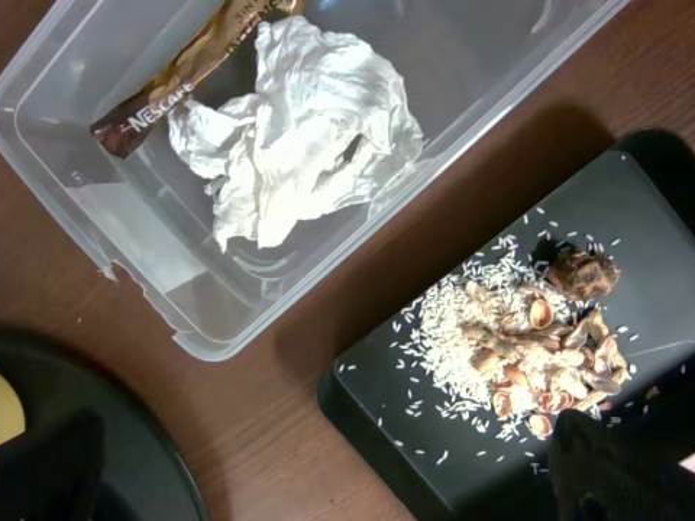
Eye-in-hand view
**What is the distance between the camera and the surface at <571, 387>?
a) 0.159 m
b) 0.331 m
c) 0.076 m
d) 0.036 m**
b) 0.331 m

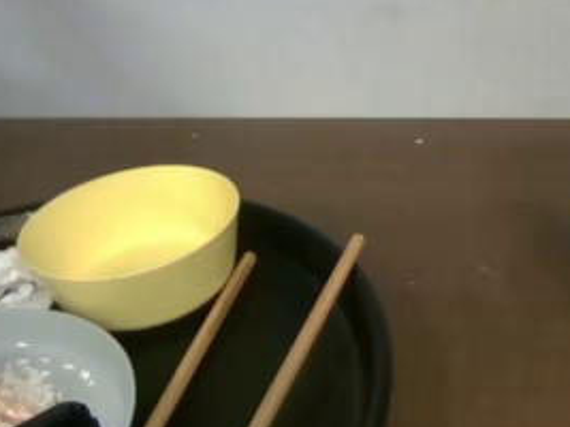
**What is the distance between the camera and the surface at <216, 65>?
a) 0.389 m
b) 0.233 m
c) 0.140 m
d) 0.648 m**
d) 0.648 m

